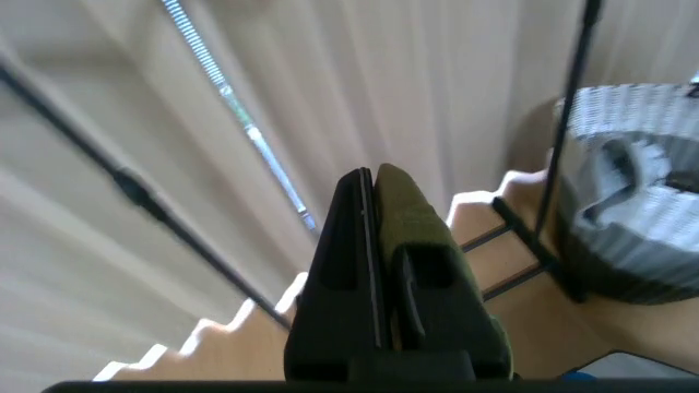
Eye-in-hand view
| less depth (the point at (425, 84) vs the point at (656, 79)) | the point at (425, 84) |
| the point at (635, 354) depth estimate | 0.853 meters |
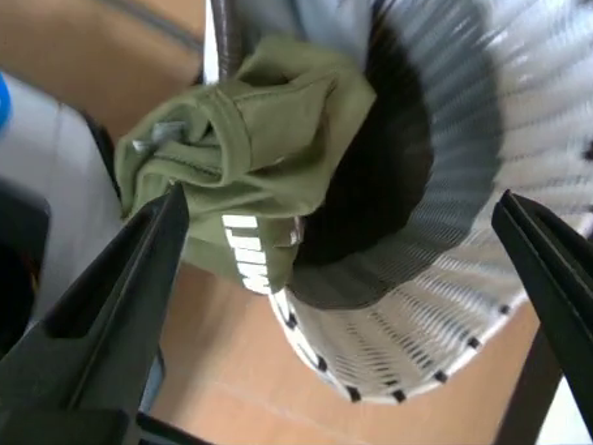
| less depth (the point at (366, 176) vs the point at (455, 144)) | the point at (455, 144) |
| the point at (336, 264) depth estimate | 0.558 meters |
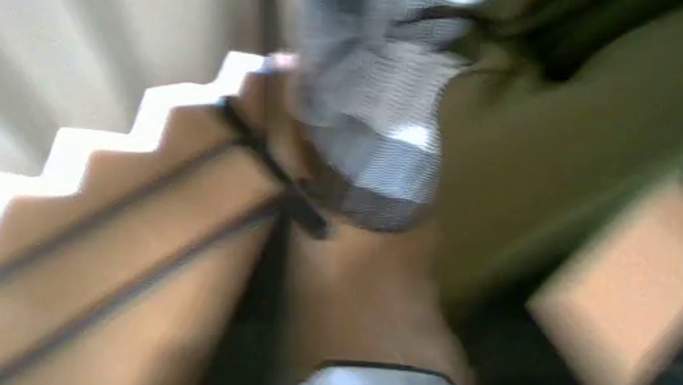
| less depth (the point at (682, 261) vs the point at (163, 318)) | the point at (163, 318) |
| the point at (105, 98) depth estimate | 0.779 meters |
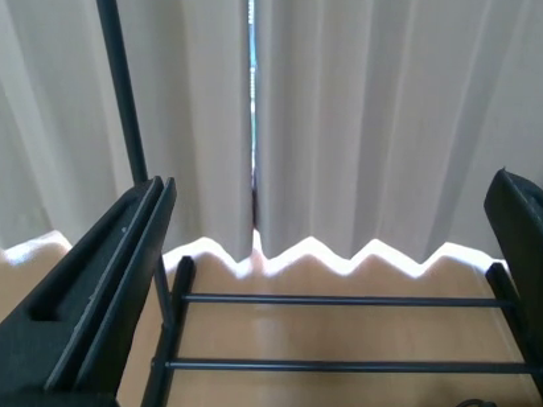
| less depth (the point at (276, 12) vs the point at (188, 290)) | the point at (276, 12) |
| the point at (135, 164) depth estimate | 0.656 meters |
